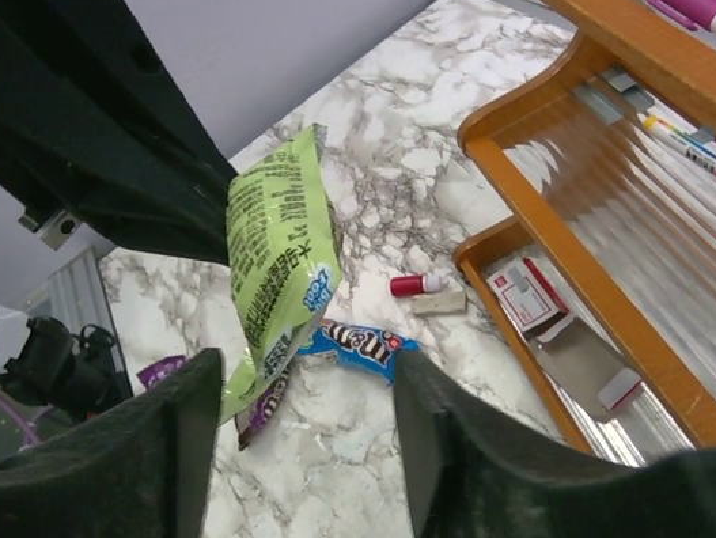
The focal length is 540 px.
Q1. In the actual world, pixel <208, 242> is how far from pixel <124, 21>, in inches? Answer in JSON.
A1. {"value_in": 2.8}

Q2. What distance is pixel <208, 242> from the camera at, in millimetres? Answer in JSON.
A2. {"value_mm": 186}

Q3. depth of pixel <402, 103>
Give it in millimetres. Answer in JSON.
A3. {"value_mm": 735}

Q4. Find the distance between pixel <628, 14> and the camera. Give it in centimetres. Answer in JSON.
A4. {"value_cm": 23.7}

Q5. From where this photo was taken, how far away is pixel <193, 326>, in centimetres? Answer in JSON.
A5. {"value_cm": 65.7}

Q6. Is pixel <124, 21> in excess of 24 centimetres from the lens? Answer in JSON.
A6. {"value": false}

